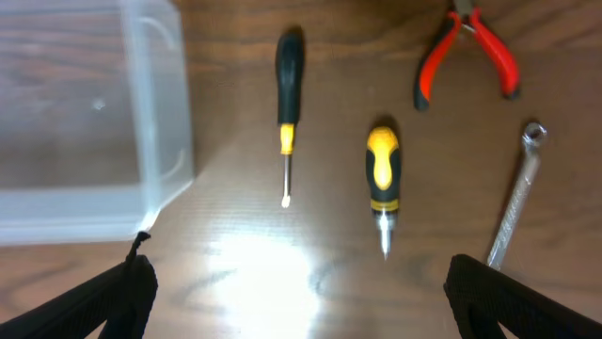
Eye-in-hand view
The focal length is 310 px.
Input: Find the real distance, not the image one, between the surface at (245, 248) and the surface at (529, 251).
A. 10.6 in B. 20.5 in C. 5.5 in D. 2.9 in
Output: A
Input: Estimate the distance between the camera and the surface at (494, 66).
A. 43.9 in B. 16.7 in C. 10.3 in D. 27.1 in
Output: C
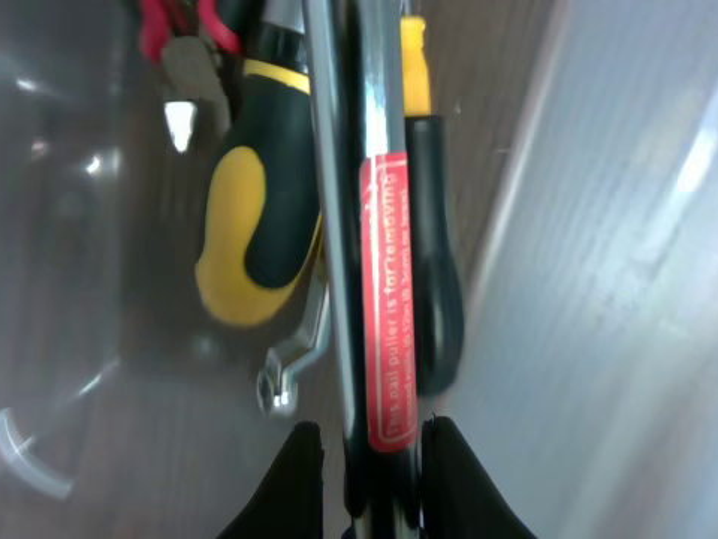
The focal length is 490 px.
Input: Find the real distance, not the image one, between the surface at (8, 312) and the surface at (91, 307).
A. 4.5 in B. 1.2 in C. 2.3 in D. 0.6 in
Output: B
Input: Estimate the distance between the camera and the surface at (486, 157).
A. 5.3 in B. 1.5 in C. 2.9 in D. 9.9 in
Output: A
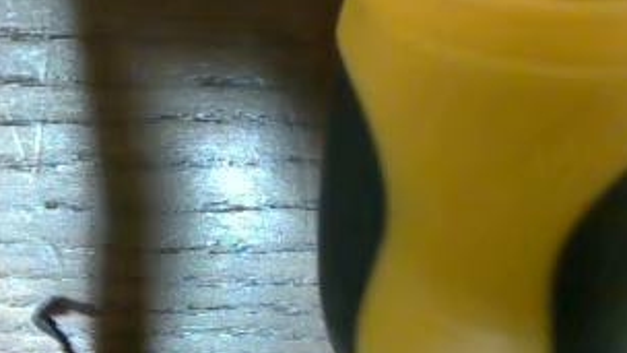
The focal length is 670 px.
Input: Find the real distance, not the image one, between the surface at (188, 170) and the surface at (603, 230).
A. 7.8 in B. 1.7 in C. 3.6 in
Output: B
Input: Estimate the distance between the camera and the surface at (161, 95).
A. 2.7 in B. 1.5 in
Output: A
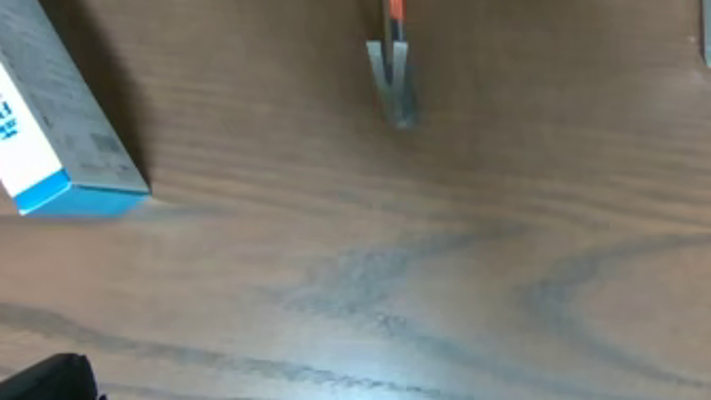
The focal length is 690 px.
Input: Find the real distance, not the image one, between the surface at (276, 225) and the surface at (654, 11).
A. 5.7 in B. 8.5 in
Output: B
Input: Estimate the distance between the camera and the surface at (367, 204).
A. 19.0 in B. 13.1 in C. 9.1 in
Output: B
